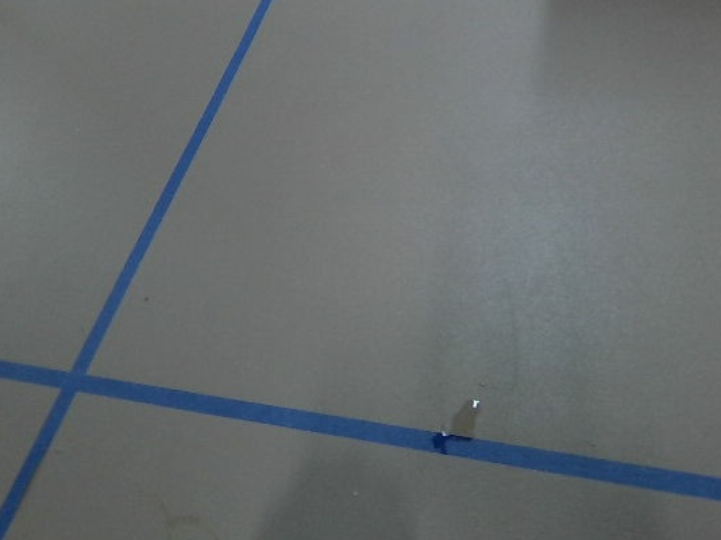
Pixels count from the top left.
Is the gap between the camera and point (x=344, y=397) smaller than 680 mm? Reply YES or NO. YES.
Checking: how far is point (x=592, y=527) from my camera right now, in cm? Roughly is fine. Point (x=592, y=527) is at a depth of 28 cm.
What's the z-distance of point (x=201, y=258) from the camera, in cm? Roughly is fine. The z-distance from the camera to point (x=201, y=258) is 39 cm.
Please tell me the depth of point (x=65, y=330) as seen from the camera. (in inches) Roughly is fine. The distance from the camera to point (x=65, y=330) is 15 in.
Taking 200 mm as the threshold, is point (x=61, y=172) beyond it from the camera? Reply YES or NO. YES.
